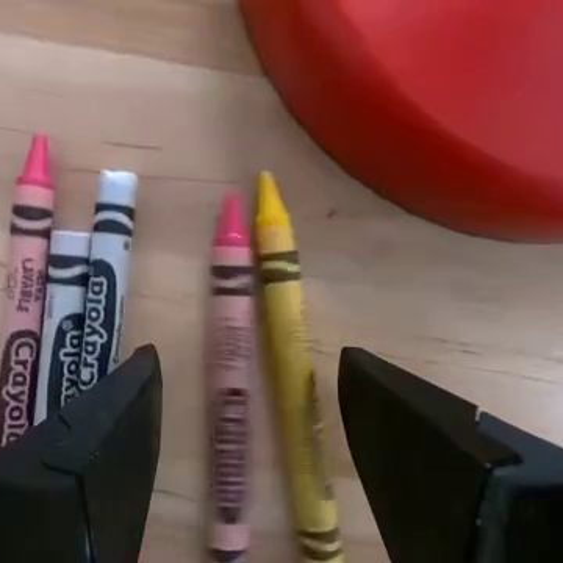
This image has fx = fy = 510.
Keeping the gripper fixed, to line up with it the pink crayon at <35, 185> would have to be pushed in this view to the right.
Measured along the camera's axes, the move that sends the pink crayon at <35, 185> to where the yellow crayon at <313, 502> is comes to 6.1 centimetres to the right, 6.9 centimetres down and 0.1 centimetres forward.
